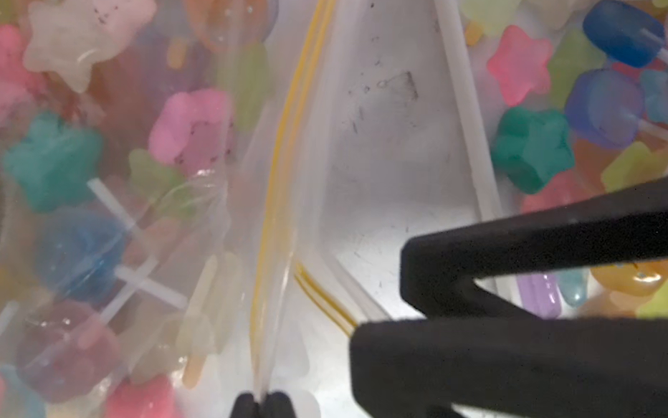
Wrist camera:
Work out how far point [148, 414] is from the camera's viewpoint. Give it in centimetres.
The depth of point [148, 414] is 12.5 centimeters.
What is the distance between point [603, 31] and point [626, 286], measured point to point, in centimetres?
As the crow flies, point [603, 31] to point [626, 286] is 7.1 centimeters.
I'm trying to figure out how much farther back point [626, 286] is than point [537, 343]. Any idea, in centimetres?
Subtracting the depth of point [537, 343] from that of point [626, 286] gives 8.9 centimeters.
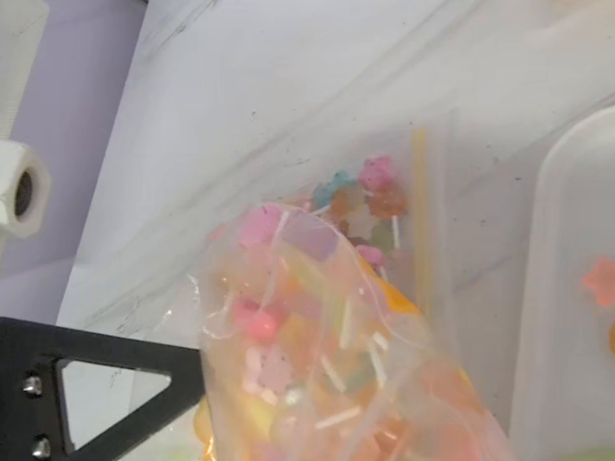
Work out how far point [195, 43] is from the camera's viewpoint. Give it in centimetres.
The depth of point [195, 43] is 59.5 centimeters.
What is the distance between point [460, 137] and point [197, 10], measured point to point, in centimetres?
As the crow flies, point [460, 137] to point [197, 10] is 40.4 centimeters.
